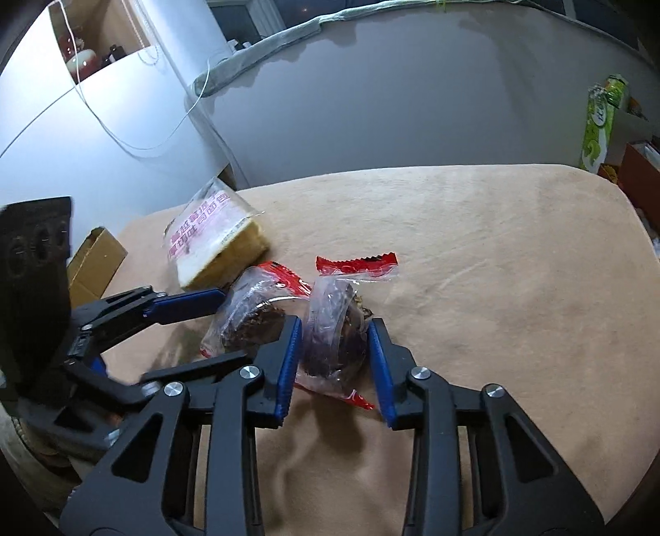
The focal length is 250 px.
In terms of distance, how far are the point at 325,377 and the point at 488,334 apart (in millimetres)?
84

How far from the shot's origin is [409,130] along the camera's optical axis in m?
0.550

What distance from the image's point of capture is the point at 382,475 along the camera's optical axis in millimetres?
83

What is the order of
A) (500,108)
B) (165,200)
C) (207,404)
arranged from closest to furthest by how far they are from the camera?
(207,404) → (500,108) → (165,200)

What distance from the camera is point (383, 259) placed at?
11.8 cm

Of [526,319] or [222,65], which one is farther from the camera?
[222,65]

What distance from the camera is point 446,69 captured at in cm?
39.9

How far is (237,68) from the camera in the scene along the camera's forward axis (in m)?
0.496

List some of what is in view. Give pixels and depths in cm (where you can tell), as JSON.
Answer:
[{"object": "cardboard box", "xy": [95, 264]}, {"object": "tan cloth-covered table", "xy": [495, 268], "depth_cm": 12.8}]

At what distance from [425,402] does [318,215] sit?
17.1 cm

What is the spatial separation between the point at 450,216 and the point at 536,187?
0.088m

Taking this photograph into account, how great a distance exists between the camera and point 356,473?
86mm

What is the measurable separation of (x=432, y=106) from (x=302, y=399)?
62.0 cm

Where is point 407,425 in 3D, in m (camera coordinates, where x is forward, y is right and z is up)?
(0.063, 0.023, -0.050)

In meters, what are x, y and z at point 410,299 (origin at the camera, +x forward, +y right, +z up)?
(0.136, 0.045, -0.022)

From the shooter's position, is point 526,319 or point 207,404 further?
point 526,319

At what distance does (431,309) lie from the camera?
129mm

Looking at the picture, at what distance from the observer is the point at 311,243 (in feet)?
0.627
